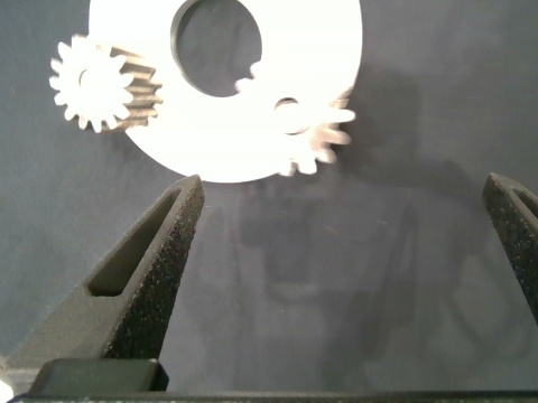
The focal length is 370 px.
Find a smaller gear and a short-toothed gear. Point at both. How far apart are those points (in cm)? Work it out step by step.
Smaller gear: pixel (104, 85), depth ≈ 16.2 cm
Short-toothed gear: pixel (308, 121), depth ≈ 15.8 cm
Offset in the image plane ≈ 9.3 cm
Depth offset = 16.2 − 15.8 = 0.4 cm
Total distance = √(offset in the image plane² + depth offset²) = √(9.3² + 0.4²) = 9.3 cm
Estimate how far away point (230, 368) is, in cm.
23.5
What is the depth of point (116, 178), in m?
0.213
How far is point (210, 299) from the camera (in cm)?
22.4
